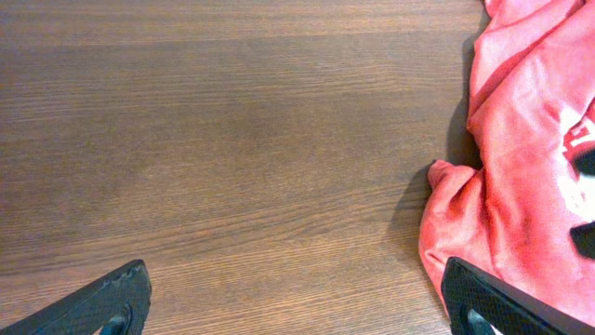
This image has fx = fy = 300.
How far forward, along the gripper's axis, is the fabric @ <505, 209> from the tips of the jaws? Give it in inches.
approx. 8.4 inches
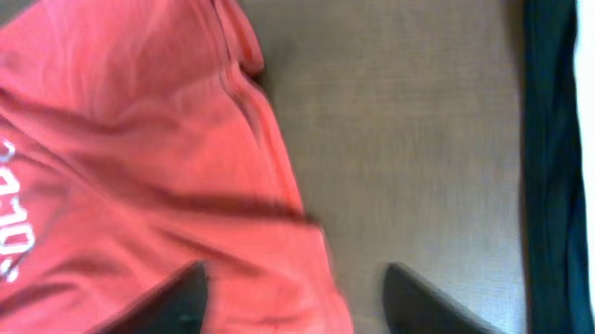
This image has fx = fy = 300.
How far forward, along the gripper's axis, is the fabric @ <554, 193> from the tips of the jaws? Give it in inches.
approx. 3.1 inches
